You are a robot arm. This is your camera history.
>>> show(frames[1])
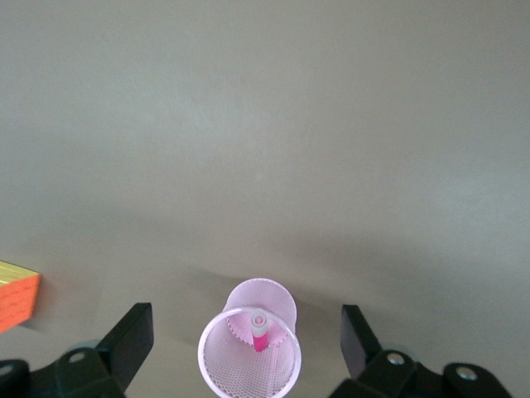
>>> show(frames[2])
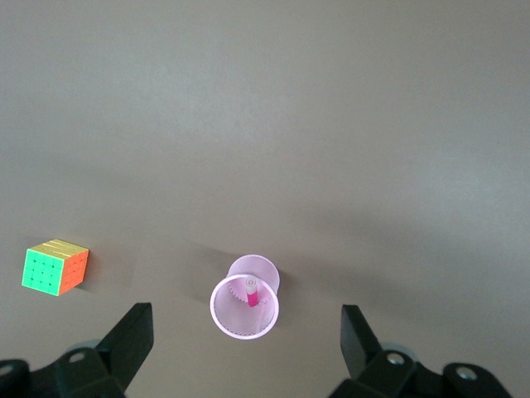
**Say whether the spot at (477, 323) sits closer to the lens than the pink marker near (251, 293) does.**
no

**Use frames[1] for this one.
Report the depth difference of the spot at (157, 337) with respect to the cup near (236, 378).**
It's 7.4 cm deeper.

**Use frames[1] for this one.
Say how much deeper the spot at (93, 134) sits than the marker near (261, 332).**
That's about 10.3 cm.

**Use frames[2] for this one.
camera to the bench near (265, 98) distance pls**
Looks like 47.0 cm.

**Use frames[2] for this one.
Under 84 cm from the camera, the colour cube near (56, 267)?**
yes

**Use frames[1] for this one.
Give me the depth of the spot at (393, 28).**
The camera is 33.9 cm from the spot at (393, 28).

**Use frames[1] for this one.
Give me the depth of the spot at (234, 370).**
The depth is 31.8 cm.

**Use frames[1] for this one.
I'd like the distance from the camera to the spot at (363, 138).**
About 34.9 cm.

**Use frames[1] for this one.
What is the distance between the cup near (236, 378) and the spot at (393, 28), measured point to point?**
approx 39.2 cm

